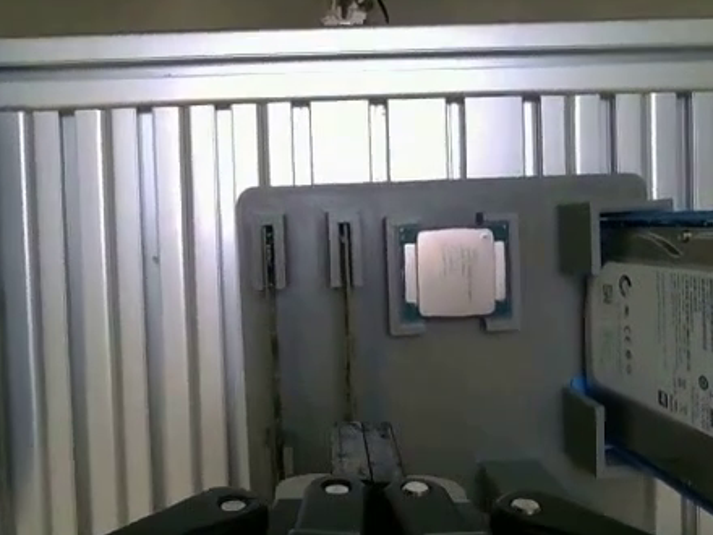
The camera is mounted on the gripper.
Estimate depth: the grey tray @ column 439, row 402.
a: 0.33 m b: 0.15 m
a: 0.33 m
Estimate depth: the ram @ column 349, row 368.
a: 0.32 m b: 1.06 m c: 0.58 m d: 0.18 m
a: 0.32 m
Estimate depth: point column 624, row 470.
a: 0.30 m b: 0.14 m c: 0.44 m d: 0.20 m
a: 0.30 m
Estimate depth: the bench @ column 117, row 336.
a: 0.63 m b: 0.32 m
b: 0.32 m
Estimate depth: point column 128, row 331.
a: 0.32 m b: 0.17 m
a: 0.32 m
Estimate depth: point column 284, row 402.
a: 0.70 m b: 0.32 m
b: 0.32 m
